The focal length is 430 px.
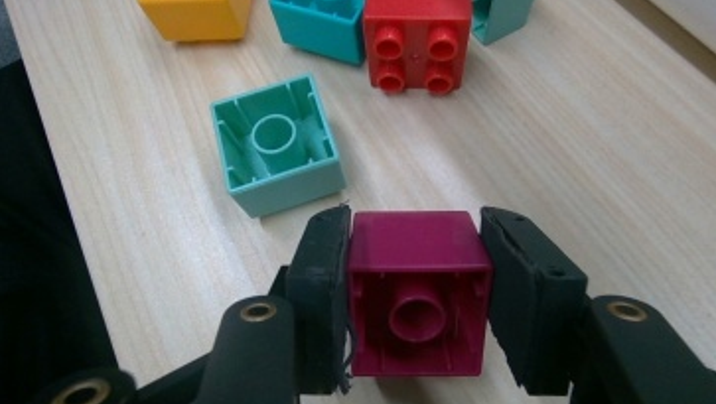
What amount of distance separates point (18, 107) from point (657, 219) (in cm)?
33.1

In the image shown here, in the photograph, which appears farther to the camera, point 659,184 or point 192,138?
point 192,138

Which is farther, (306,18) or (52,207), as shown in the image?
(52,207)

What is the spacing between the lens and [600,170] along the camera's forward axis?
0.132 m

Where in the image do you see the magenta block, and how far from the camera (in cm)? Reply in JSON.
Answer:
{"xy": [415, 294], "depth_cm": 8.8}

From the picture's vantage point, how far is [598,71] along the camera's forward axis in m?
0.147

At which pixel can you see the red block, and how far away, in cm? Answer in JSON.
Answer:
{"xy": [415, 28], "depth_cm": 12.7}

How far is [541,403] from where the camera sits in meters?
0.108

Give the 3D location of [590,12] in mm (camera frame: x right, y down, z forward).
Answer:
(87, -71, 157)

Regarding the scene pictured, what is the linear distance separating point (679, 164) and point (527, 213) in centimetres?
5.2

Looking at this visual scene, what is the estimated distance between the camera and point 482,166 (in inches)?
5.39

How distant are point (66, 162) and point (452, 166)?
134mm

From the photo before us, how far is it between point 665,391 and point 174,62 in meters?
0.178

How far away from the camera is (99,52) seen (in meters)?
0.175

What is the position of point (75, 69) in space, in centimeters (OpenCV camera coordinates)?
(-11.0, -5.1, 17.2)

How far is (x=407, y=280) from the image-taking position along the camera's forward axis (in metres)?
0.092

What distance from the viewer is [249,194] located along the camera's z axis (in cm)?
11.9

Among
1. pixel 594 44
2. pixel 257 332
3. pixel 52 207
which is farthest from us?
pixel 52 207

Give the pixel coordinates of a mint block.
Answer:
(279, 148)

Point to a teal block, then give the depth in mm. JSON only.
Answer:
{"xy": [320, 8], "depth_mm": 150}

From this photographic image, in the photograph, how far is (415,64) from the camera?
0.140 m

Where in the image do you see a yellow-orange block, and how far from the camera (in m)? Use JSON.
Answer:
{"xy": [198, 2], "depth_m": 0.150}
